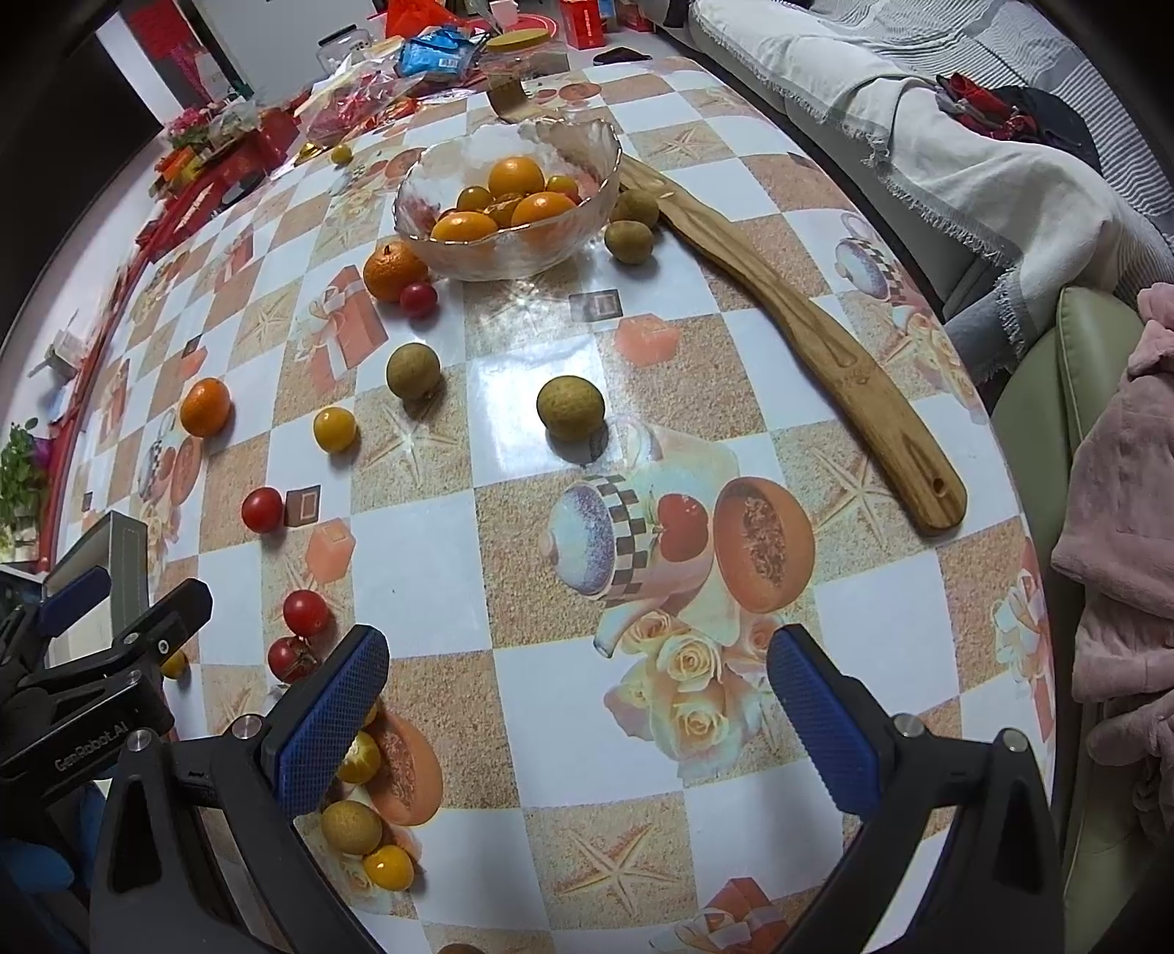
relative to the small red tomato at <307, 614>, is the small yellow fruit at <569, 402> left or right in the picture?
=> Right
Would you say the small yellow fruit at <569, 402> is narrower than 4cm?
=> Yes
To put the small red tomato at <307, 614> where the orange at <515, 173> is, should it go right or left in the photo?
=> Right
As seen in the frame, should the small red tomato at <307, 614> be carried up or down to reach the orange at <515, 173>?
=> Up
To get to the small yellow fruit at <569, 402>, what vertical direction in the photo does the small red tomato at <307, 614> need to move in?
=> Up
